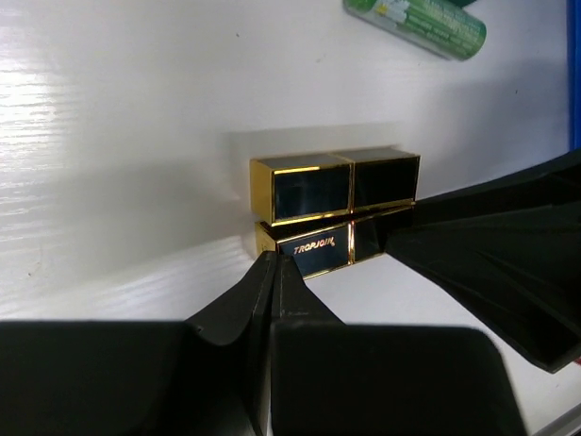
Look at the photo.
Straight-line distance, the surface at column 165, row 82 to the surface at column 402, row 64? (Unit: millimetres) around 108 millimetres
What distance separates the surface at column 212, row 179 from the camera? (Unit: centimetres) around 15.0 centimetres
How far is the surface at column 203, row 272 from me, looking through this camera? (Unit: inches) around 6.3 inches
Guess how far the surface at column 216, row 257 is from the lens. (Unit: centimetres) around 16.1 centimetres
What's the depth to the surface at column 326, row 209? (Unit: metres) around 0.153 metres
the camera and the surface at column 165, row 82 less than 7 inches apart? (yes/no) yes
